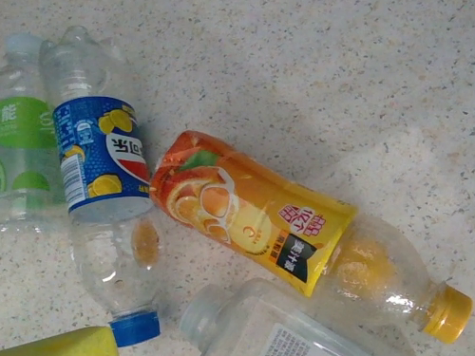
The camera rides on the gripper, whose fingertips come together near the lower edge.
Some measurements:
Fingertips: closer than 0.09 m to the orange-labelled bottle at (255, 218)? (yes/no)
no
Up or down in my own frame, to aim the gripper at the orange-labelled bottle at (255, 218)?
down
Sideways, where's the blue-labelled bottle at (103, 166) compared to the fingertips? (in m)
0.130 left
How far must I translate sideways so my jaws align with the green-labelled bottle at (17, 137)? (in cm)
20.4 left
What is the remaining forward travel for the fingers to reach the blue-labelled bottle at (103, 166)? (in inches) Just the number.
6.5
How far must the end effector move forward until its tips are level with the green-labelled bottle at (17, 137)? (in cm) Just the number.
19.4
